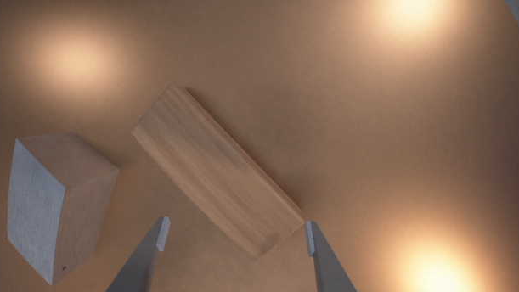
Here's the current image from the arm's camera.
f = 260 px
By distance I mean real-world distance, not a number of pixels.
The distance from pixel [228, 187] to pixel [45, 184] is 4.9in.
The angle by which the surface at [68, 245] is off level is 90 deg.
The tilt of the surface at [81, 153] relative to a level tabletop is 90 deg.
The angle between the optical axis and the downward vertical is 8 deg.
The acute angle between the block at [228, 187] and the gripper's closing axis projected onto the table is 45 deg.
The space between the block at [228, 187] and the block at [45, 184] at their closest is 1.6in.
